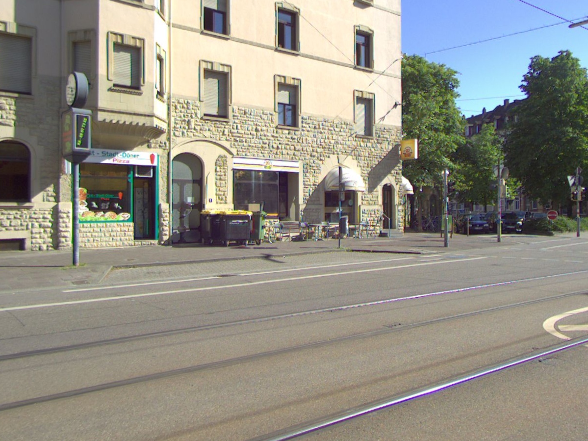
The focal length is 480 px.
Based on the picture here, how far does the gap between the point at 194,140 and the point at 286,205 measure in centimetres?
596

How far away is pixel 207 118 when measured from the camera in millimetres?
20011

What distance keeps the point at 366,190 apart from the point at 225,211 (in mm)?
9637

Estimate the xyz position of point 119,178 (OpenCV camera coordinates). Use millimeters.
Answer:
(-7806, -1806, 21253)

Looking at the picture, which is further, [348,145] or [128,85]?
[348,145]

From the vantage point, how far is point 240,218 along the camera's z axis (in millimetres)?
18981

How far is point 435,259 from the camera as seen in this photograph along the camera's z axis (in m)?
15.2

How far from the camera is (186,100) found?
19.4 meters

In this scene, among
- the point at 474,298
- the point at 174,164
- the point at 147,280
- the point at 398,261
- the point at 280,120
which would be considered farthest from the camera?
the point at 280,120

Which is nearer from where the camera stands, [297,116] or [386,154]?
[297,116]

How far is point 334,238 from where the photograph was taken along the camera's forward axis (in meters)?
21.8

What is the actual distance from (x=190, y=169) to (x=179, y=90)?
10.3ft

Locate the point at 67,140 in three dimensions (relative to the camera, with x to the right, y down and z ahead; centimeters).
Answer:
(-612, -208, 1272)

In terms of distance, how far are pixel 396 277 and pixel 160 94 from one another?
39.8 ft

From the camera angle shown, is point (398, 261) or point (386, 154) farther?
point (386, 154)

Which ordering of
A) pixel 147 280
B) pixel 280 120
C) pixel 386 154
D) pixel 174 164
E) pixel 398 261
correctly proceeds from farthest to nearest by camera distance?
1. pixel 386 154
2. pixel 280 120
3. pixel 174 164
4. pixel 398 261
5. pixel 147 280

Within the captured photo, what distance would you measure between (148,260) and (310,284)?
6.14 metres

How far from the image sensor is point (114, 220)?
17636mm

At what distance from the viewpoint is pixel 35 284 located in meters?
10.5

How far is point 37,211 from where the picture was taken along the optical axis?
16.1 meters

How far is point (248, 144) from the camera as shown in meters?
21.2

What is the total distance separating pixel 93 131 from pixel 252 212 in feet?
22.2

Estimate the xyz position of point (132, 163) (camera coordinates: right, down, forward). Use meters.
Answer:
(-6.13, -2.08, 18.03)
